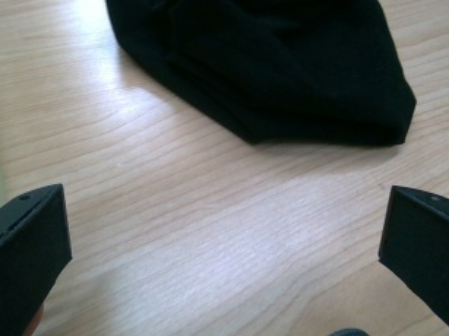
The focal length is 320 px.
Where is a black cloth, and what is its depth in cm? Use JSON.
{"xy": [284, 66], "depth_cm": 13.1}
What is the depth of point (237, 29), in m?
0.14
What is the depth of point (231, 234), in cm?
12.4
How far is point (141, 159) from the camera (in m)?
0.15
